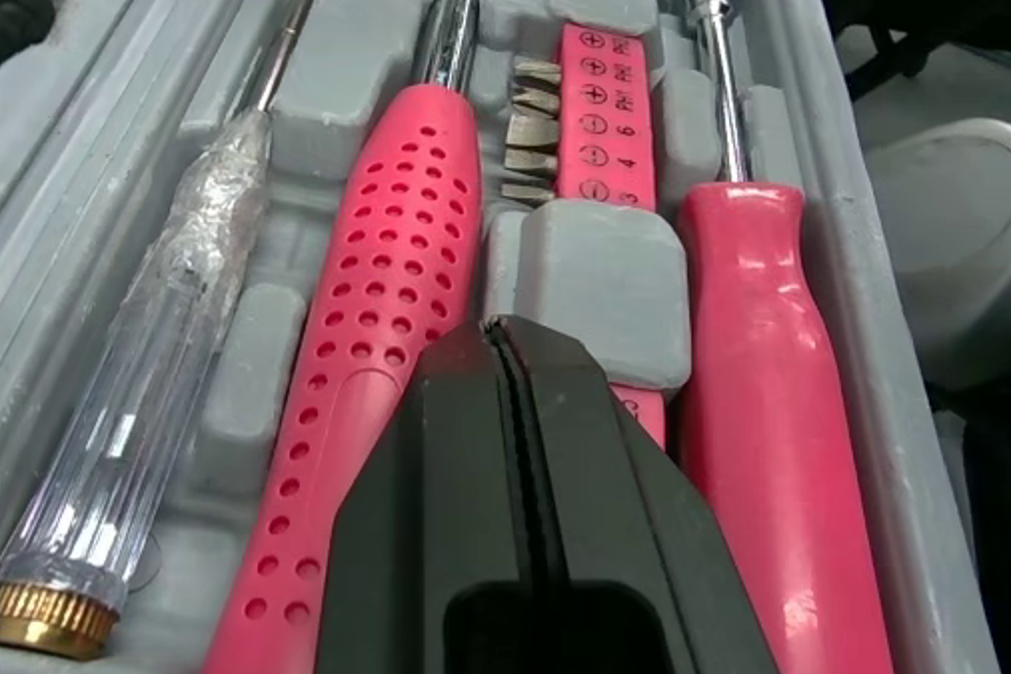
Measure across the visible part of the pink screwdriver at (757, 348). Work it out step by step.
Physical size: about 2.0 cm
Edges: (692, 361), (827, 336)
Size in pixels = sqrt((827 - 692)^2 + (361 - 336)^2) = 137 px
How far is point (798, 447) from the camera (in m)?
0.097
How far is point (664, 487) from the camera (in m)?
0.065
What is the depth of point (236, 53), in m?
0.125
